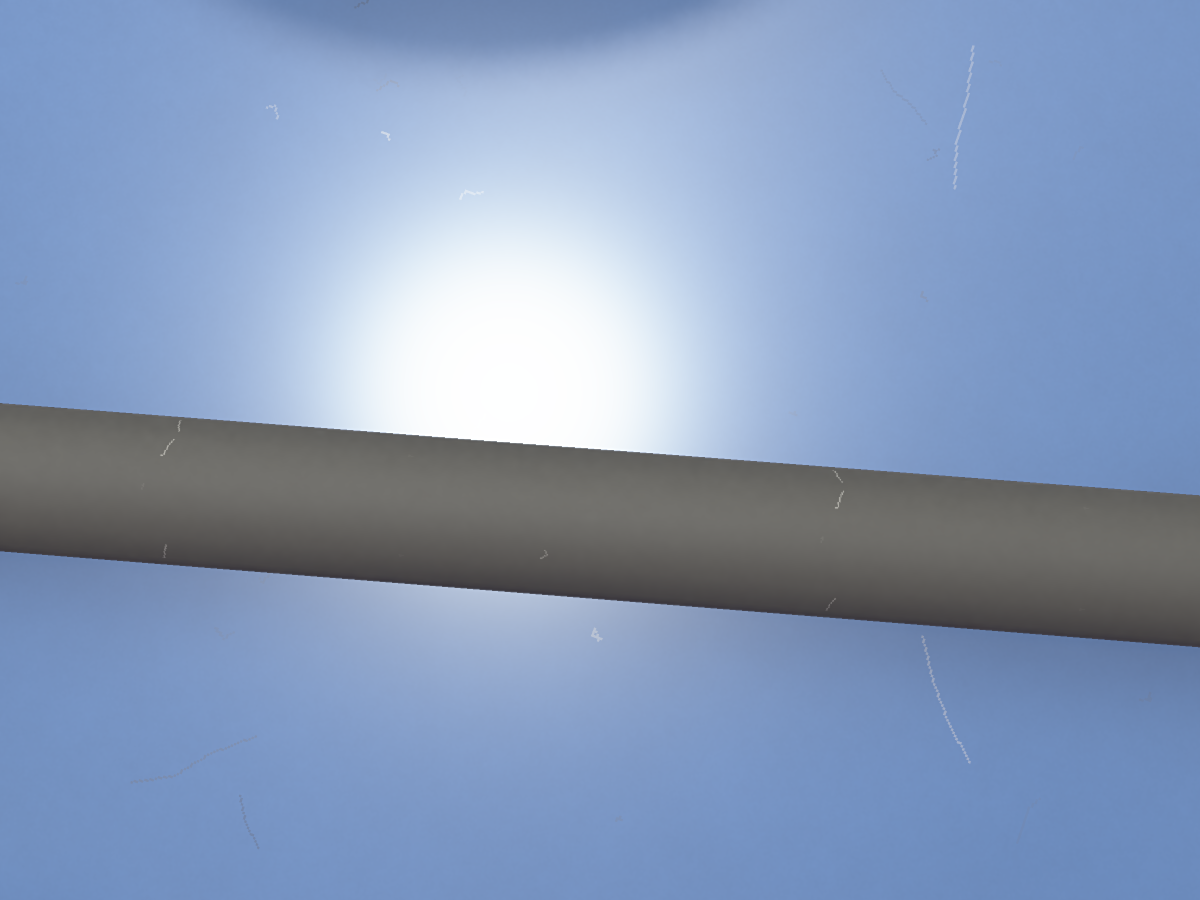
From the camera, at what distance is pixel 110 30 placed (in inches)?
9.71

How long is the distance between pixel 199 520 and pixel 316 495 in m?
0.019

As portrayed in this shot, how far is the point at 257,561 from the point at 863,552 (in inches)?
3.84

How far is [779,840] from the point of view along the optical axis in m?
0.230

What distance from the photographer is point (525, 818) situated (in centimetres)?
23.1

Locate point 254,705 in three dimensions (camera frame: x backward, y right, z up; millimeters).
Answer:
(-234, -61, -45)

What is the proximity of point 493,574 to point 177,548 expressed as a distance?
0.052m

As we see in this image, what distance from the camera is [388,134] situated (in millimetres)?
244

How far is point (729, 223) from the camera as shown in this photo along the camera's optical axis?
241mm

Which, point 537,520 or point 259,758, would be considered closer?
point 537,520

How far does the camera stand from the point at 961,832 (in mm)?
230

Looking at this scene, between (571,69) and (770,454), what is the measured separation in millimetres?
79

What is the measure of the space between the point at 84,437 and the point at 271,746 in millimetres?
62

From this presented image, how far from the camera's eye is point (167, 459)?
0.701ft

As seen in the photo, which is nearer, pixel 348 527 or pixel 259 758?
pixel 348 527

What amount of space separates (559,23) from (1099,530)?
0.427 ft

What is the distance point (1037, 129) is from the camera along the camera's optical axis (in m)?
0.241

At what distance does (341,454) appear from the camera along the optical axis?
0.705ft

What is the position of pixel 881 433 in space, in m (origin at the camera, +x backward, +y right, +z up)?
(-0.237, 0.050, 0.003)

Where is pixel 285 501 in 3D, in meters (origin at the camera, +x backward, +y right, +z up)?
(-0.212, -0.050, -0.008)

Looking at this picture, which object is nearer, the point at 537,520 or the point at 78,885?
the point at 537,520
